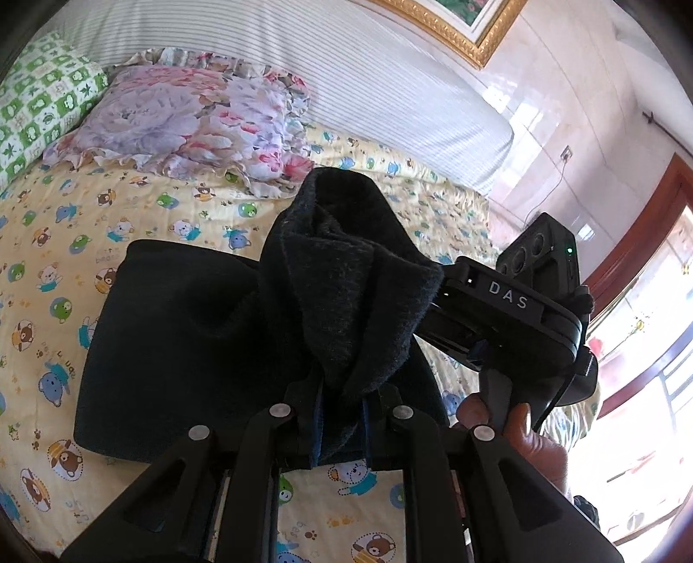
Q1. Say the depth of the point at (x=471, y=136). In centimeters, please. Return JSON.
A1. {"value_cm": 61.6}

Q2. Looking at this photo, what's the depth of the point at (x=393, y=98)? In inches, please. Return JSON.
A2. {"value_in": 19.6}

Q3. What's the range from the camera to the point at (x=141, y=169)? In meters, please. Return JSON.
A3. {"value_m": 0.249}

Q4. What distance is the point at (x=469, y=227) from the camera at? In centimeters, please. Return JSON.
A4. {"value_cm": 58.8}

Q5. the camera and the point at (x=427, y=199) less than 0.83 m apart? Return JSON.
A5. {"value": true}

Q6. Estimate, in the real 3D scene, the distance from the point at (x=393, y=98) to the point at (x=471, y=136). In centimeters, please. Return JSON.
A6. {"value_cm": 28.4}

